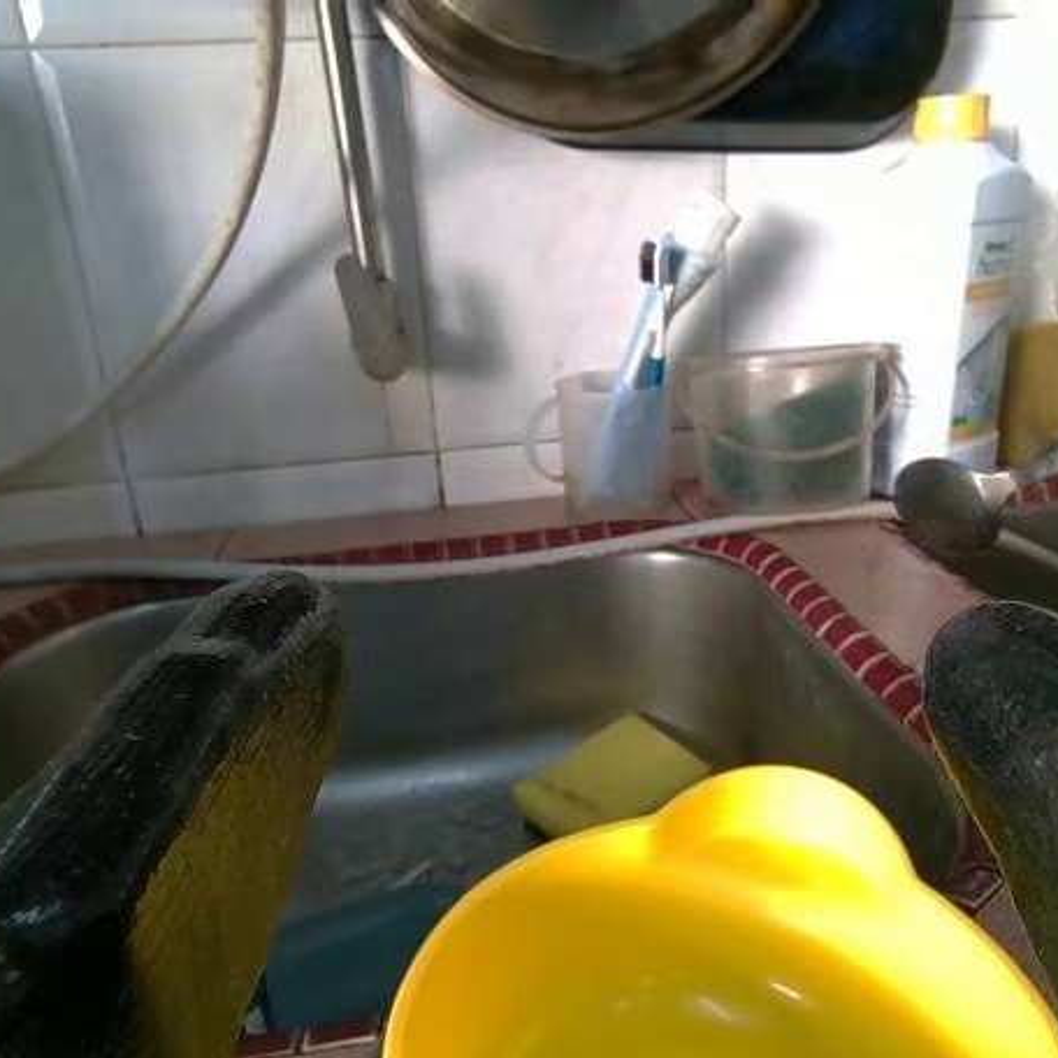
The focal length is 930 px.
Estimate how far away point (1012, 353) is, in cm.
63.2
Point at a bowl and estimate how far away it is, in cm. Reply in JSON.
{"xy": [741, 950], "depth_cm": 19.7}
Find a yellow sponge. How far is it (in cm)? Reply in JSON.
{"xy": [627, 766], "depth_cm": 54.5}
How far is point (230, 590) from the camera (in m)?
0.092
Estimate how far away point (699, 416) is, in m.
0.536
